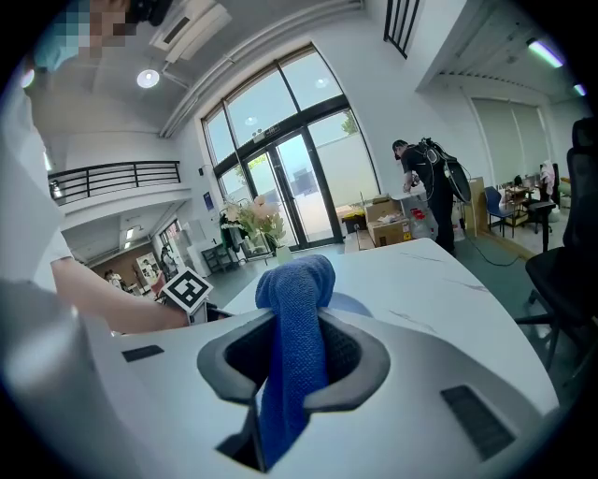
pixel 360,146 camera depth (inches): 82.4
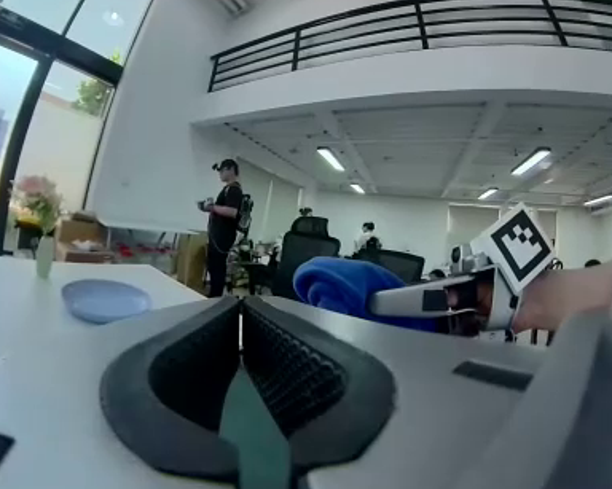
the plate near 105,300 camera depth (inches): 21.6
